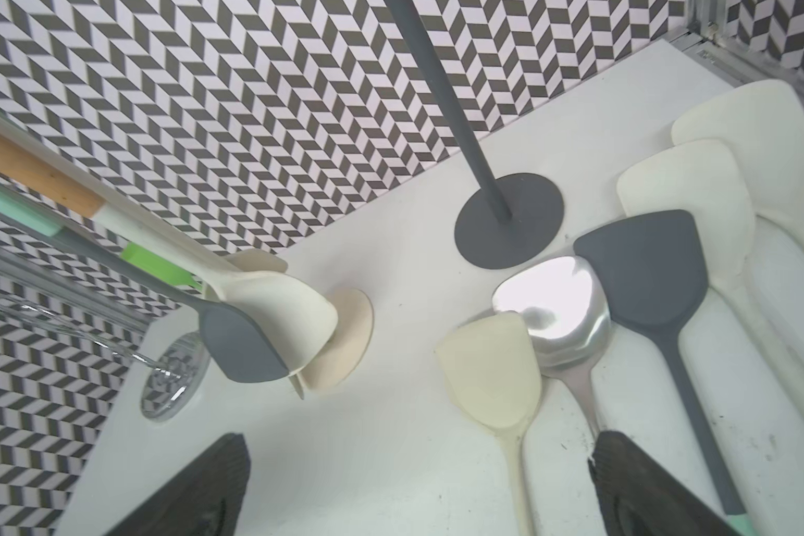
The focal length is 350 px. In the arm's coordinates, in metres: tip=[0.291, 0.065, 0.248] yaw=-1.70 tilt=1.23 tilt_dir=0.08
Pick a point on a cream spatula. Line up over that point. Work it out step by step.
Cream spatula: at (280, 312)
Where the gripper would land: (561, 519)
Error right in the picture ≈ -0.228 m
Error up in the picture ≈ 0.173 m
Picture right, in the arm's axes = (cos(yaw), sin(yaw)) = (cos(-1.70), sin(-1.70)) = (-0.129, -0.992)
Picture up, in the arm's axes = (-sin(yaw), cos(yaw)) = (0.992, -0.129)
Move = error right · picture right + error up · picture up = -0.228 · (-0.129, -0.992) + 0.173 · (0.992, -0.129) = (0.201, 0.204) m
Goal = tip + move = (0.291, 0.065) + (0.201, 0.204) = (0.492, 0.269) m
Distance to move = √(0.201² + 0.204²) = 0.286 m
Lined up already (within 0.02 m)? 0.286 ≥ 0.02, so no
